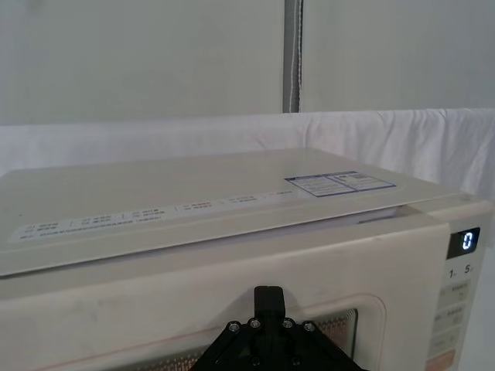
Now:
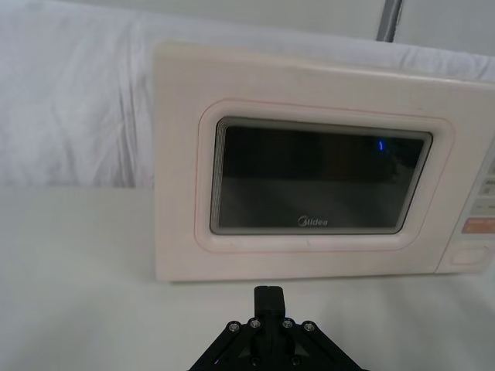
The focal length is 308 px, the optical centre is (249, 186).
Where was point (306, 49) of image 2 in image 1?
[195, 139]
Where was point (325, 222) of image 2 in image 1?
out of view
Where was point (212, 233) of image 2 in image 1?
out of view
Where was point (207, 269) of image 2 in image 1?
out of view
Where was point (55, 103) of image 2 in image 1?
out of view
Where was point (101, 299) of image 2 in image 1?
out of view
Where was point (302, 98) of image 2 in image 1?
[116, 335]
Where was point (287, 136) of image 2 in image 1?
out of view
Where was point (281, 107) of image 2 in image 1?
[83, 359]
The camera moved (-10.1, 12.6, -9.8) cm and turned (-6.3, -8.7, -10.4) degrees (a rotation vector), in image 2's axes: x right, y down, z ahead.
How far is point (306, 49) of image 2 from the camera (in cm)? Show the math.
Same point in image 1: (195, 139)
Lens distortion: small
Without the rotation = (195, 139) rotated by (6.3, 8.7, 10.4) degrees = (254, 100)
Shift in x = 254 − 306 = -52 px
Pixels from centre = 254 − 249 = 5 px
Depth = (focal length × move right − pixels from centre × move ahead) ÷ shift = (308 × (-10.1) − 5 × (-9.8)) ÷ (-52) = (-3110.8 − (-49)) ÷ (-52) = -3061.8 ÷ (-52) = 58.9 cm
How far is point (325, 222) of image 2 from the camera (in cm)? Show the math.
Same point in image 1: out of view, so can't triangulate
Depth by eye ≈ 34.7 cm
